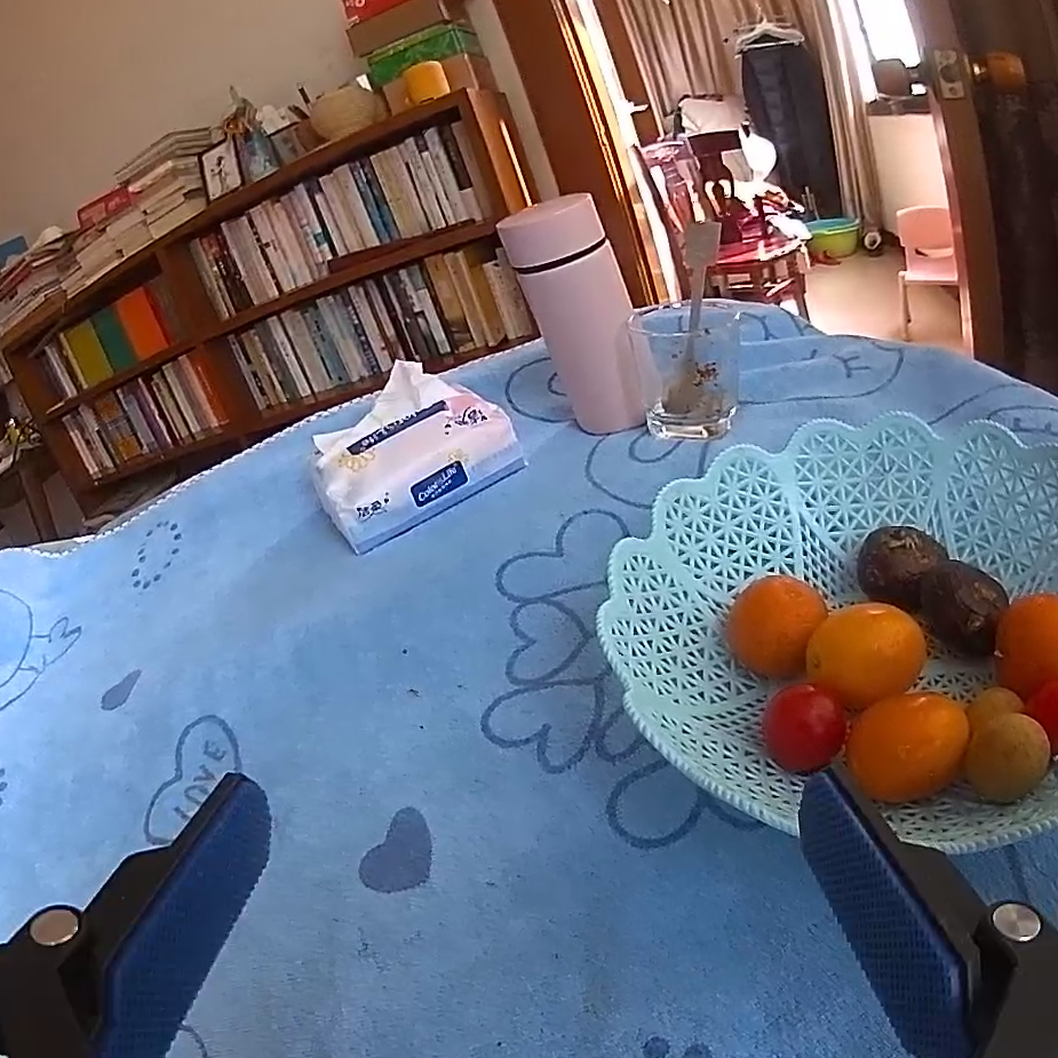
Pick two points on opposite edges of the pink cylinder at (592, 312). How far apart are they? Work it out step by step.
True size ≈ 6.2 cm
Endpoints: (541, 333), (630, 298)
Size in the image = √((630 − 541)² + (333 − 298)²) = 96 px
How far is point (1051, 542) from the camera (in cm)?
23.2
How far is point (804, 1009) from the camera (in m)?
0.160
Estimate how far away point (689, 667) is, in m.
0.255
